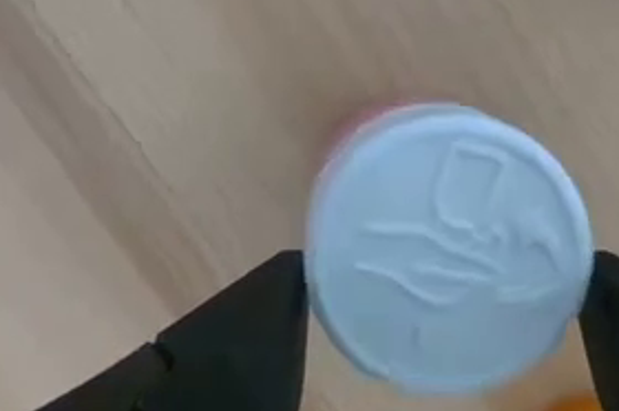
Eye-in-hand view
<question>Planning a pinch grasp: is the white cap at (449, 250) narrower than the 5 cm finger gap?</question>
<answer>yes</answer>
